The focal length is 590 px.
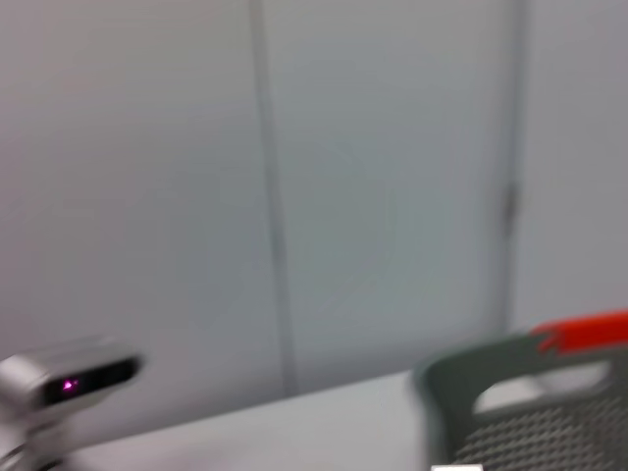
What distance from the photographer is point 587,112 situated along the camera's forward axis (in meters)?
0.594

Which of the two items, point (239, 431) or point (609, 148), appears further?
point (239, 431)

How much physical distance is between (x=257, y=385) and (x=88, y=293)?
0.250 m

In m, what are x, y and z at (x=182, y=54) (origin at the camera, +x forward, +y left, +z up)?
(0.640, 0.147, 0.196)

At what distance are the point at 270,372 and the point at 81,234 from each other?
301mm

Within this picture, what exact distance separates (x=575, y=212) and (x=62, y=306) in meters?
0.585

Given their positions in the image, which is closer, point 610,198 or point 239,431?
point 610,198

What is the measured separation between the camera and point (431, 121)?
28.02 inches

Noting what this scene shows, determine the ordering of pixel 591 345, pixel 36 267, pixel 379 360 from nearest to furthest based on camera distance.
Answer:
pixel 591 345 → pixel 36 267 → pixel 379 360

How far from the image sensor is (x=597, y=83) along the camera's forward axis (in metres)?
0.575

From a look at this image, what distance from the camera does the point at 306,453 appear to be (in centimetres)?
65.4

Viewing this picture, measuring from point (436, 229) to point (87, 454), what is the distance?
497mm

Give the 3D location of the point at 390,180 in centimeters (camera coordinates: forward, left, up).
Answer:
(73.1, -8.7, 7.1)

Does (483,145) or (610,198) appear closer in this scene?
(610,198)

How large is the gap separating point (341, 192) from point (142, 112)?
24.7cm

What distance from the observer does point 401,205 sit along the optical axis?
0.746 meters

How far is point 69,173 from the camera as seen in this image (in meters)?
0.659

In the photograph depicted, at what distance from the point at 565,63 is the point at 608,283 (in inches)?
9.01

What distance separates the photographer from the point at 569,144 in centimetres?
62.5

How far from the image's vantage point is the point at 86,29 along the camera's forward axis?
2.019 ft

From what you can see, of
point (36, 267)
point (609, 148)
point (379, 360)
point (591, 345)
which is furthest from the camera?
point (379, 360)

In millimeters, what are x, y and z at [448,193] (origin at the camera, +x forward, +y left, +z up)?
(750, -163, 55)

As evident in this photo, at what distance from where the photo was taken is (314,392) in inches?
31.75
